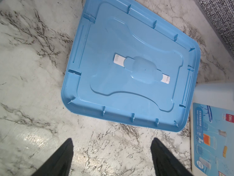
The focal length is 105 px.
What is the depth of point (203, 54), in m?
0.34
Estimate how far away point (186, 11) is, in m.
0.30
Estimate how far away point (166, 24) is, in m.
0.27
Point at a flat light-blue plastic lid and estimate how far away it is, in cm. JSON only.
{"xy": [129, 72], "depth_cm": 24.3}
